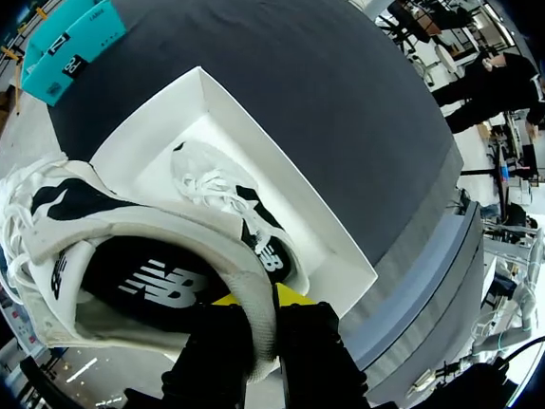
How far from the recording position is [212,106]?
0.283 m

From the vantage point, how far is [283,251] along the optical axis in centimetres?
32.6

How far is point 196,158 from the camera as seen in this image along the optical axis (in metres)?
0.270

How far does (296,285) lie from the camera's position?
28.0 centimetres

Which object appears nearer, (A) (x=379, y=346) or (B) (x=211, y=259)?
(B) (x=211, y=259)

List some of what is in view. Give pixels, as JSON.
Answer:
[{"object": "white shoe", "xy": [106, 250]}, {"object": "dark insole", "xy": [154, 283]}]

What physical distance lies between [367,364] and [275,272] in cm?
56.6

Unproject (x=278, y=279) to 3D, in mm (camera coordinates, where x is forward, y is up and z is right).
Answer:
(319, -125, 11)

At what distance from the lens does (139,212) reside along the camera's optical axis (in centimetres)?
8.5

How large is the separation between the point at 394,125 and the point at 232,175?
0.426m

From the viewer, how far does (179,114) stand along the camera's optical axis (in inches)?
10.30

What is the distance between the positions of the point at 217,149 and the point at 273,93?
0.165m

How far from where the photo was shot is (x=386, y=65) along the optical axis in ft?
1.363

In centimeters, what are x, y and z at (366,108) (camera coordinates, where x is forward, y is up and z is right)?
(39.7, 22.6, 22.2)

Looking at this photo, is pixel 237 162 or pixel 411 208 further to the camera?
pixel 411 208

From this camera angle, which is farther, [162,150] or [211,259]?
[162,150]

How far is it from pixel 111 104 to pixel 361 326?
2.634 feet

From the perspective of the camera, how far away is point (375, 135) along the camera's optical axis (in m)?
0.404
